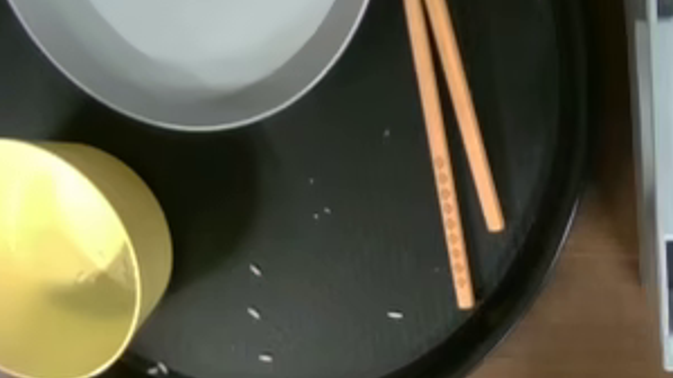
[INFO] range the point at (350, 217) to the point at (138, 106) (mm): 110
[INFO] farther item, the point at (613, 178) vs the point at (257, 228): point at (257, 228)
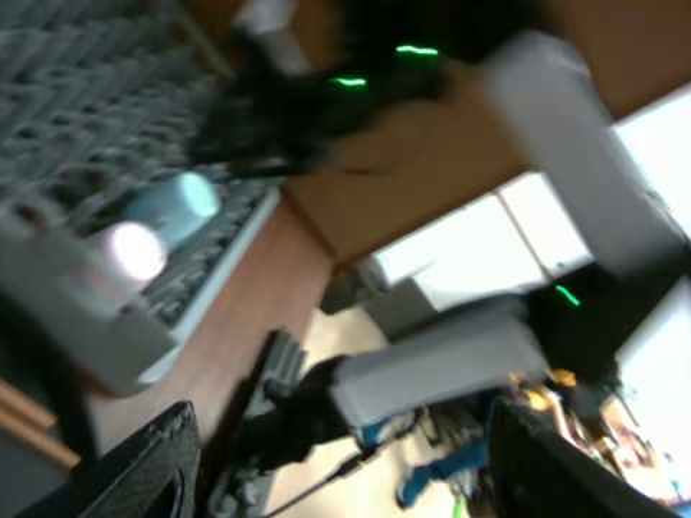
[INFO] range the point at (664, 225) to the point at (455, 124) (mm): 558
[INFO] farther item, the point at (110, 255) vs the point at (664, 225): point at (110, 255)
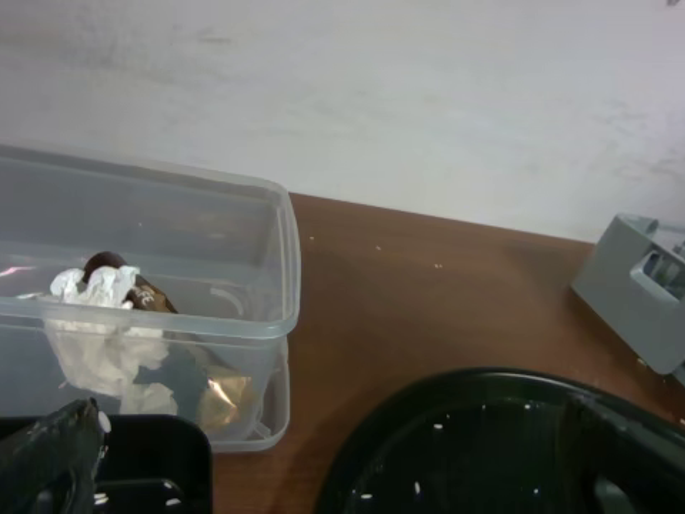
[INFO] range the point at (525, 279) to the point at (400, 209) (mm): 193
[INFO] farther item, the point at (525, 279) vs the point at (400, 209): point at (400, 209)
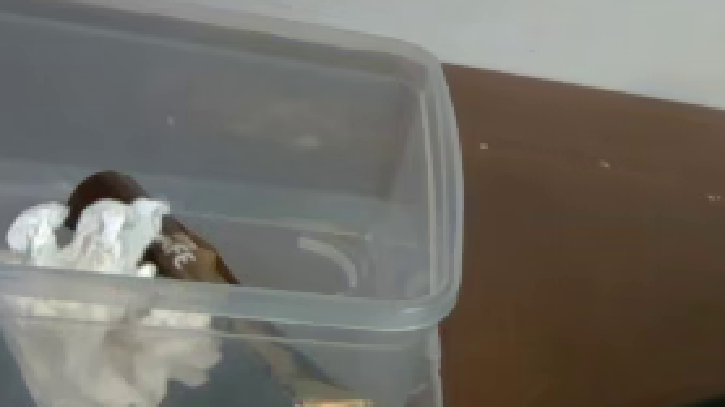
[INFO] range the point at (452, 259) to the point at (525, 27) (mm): 406
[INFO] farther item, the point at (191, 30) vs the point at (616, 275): point at (616, 275)
